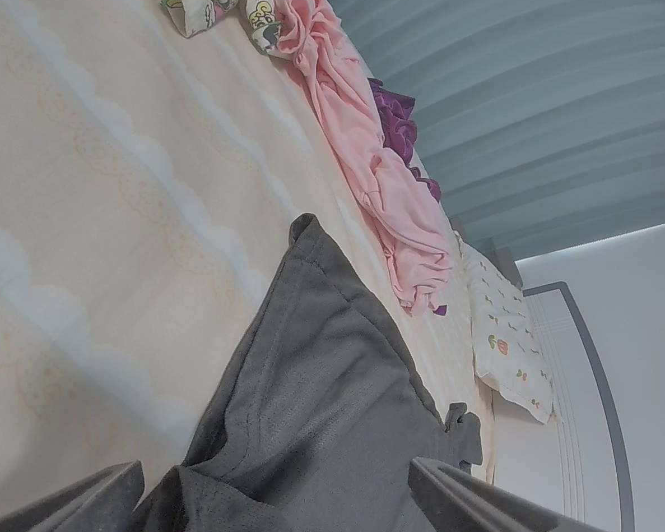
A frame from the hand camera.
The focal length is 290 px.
### I need to know which of pixel (90, 226) and pixel (270, 144) is farther from the camera. Tell me briefly.
Pixel (270, 144) sits farther back.

### Between pixel (518, 238) and pixel (270, 144), what's the distance? Use centimetres. Tell me briefly.
Looks like 176.2 cm.

### Which is nearest the camera out of pixel (355, 166) and pixel (394, 81)? Tell me briefly.
It's pixel (355, 166).

### What's the range from the camera to pixel (406, 498)? Use centimetres. Tell me briefly.
Approximately 21.3 cm.

### In this picture, how far from the camera is pixel (518, 238)? Use centimetres. Tell me briefly.
Looks like 157.8 cm.

### Checking: how far is pixel (411, 91) from my camera right now? Use centimetres. Tell me briefly.
129.4 cm.

### If you measured straight from pixel (394, 81) to pixel (406, 498) with a ruler, what would you get? Use centimetres. Tell me briefly.
Approximately 152.5 cm.

